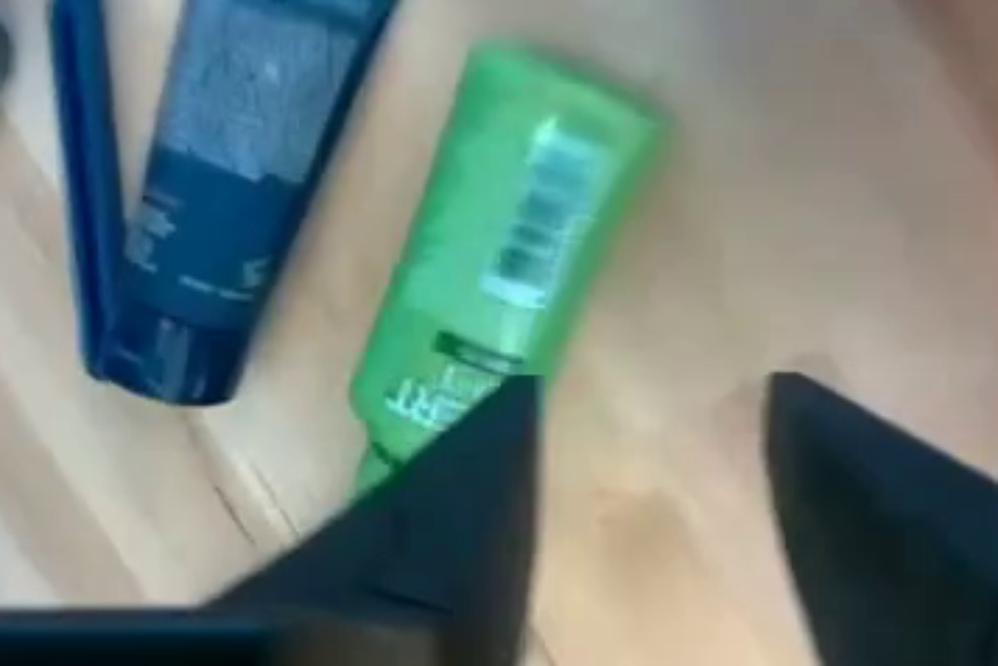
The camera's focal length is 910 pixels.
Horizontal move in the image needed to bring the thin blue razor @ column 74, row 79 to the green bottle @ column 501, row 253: right.
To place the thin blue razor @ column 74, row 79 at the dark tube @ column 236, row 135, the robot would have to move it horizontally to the right in the image.
